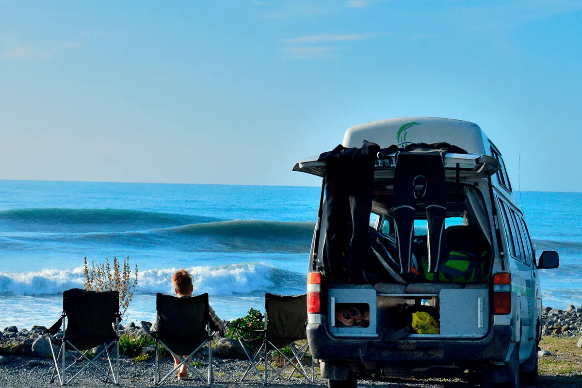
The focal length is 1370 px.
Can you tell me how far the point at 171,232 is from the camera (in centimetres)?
6856

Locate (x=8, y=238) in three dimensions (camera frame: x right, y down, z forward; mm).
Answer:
(-13024, 2046, 63094)

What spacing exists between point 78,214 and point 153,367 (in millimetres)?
66020

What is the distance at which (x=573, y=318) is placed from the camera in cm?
2627

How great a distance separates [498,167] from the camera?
9219mm

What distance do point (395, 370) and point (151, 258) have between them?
45.4 m

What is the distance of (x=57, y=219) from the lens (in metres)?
77.1

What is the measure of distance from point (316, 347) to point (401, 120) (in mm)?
3132

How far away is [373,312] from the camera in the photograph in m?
9.48

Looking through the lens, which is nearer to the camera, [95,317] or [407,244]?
[407,244]

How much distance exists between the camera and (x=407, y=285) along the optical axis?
31.0 feet

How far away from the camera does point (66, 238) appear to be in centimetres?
6350

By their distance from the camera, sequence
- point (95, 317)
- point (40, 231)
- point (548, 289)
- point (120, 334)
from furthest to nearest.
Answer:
point (40, 231), point (548, 289), point (120, 334), point (95, 317)

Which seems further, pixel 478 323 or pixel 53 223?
pixel 53 223

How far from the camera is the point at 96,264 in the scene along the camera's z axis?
5016 cm

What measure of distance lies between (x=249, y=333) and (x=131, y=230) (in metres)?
60.7

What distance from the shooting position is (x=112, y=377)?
13555 mm

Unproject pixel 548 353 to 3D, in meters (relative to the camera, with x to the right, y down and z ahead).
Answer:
(3.30, 2.04, 17.53)

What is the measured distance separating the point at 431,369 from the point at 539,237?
69566 millimetres

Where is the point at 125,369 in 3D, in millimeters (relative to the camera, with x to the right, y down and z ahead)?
(-1770, 1879, 14625)

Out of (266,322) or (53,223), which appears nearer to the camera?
(266,322)

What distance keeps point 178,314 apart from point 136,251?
4499 cm

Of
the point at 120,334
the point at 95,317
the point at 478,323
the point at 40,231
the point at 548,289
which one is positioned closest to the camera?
the point at 478,323
